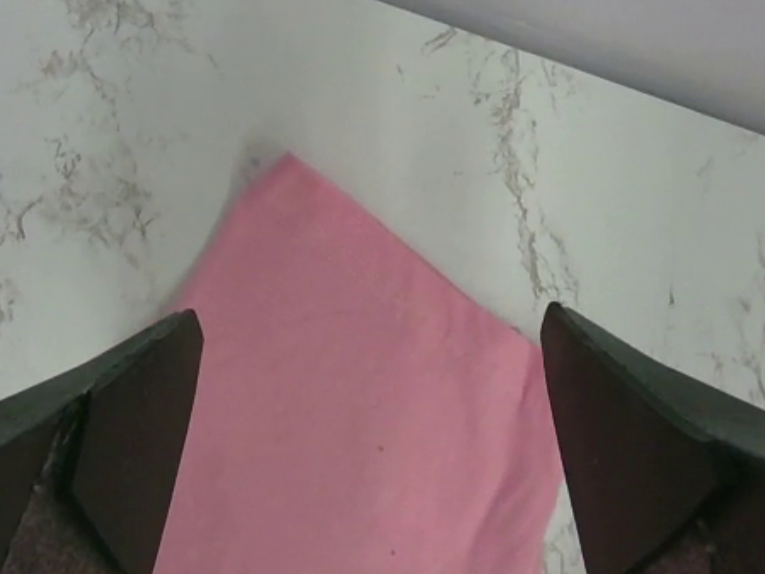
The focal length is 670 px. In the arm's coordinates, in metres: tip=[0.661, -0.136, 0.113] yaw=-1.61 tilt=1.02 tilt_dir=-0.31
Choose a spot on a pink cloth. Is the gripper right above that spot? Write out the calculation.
Pink cloth: pixel (368, 481)
Spot straight below the gripper: (266, 314)
Offset right in the picture ≈ 0.040 m
Offset up in the picture ≈ -0.063 m
Picture right, in the arm's axes = (cos(yaw), sin(yaw)) = (cos(-1.61), sin(-1.61)) = (-0.039, -0.999)
Picture up, in the arm's axes = (-sin(yaw), cos(yaw)) = (0.999, -0.039)
Move = offset right × picture right + offset up × picture up = 0.040 × (-0.039, -0.999) + (-0.063) × (0.999, -0.039) = (-0.064, -0.038) m
Target = tip + move = (0.661, -0.136) + (-0.064, -0.038) = (0.597, -0.174) m
Length of the move = √((-0.064)² + (-0.038)²) = 0.074 m
Lined up (within 0.02 m)? 0.074 ≥ 0.02, so no
